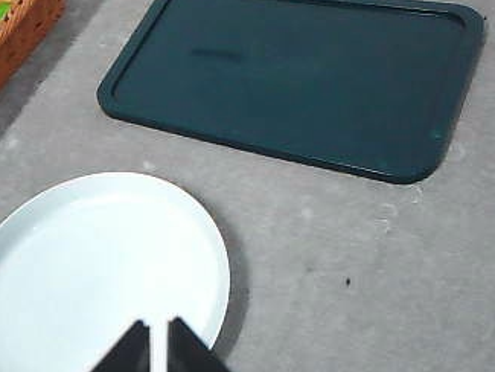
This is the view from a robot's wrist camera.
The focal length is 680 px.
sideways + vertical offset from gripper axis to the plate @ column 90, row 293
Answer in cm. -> left 4.4 cm, then down 16.6 cm
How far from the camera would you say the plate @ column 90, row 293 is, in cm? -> 45.7 cm
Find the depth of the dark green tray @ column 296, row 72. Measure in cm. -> 52.4 cm
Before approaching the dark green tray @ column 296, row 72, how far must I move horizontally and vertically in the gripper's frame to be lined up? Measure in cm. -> right 10.7 cm, then down 4.4 cm
